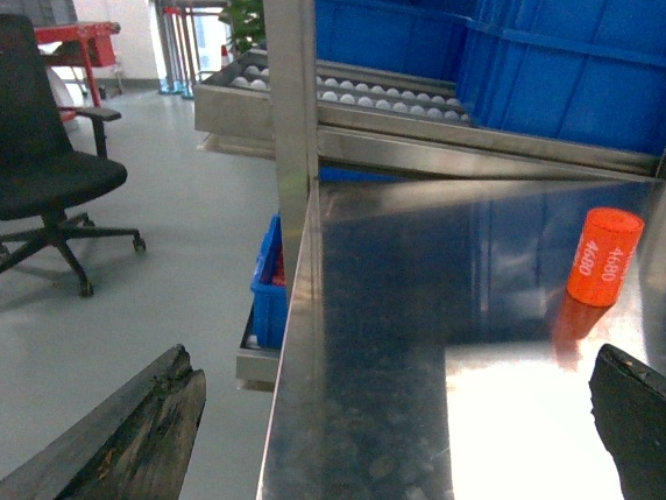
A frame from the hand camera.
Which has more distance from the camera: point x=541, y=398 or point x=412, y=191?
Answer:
Point x=412, y=191
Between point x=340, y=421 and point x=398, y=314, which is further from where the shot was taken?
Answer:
Point x=398, y=314
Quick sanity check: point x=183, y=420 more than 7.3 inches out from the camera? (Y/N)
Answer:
N
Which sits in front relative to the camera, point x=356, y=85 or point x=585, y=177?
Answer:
Point x=585, y=177
